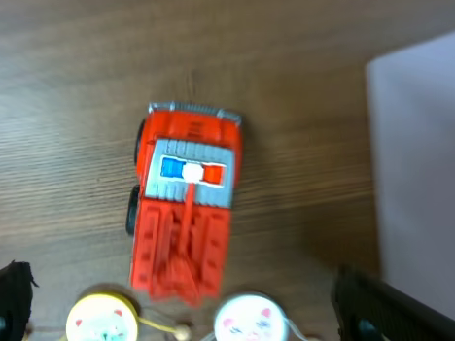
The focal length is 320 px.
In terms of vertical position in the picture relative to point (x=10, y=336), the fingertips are further up.
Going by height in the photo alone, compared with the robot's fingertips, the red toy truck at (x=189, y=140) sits higher.
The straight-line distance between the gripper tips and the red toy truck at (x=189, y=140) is 0.07 m.
